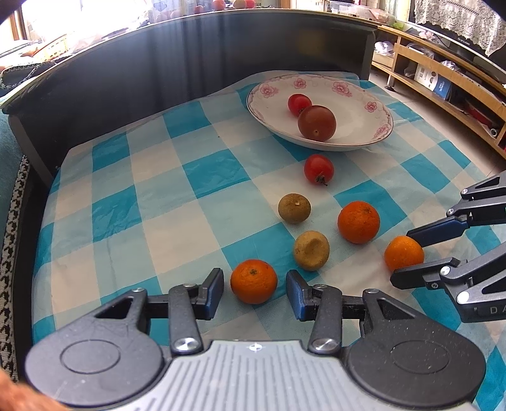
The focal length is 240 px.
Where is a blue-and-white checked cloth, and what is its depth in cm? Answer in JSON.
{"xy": [196, 177], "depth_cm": 23.5}
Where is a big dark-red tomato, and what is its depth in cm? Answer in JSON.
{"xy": [317, 123], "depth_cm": 22.7}
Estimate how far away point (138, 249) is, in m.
0.185
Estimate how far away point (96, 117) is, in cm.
25.9
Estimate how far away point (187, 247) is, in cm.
18.8
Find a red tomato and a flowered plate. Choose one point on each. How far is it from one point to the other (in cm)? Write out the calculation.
Red tomato: at (318, 169), depth ~ 21.0 cm
Flowered plate: at (379, 111), depth ~ 25.8 cm
Gap across the image ~ 14.6 cm
Depth gap = 25.8 - 21.0 = 4.8 cm
Straight-line distance = sqrt(gap across the image**2 + depth gap**2) = sqrt(14.6**2 + 4.8**2) = 15.4 cm
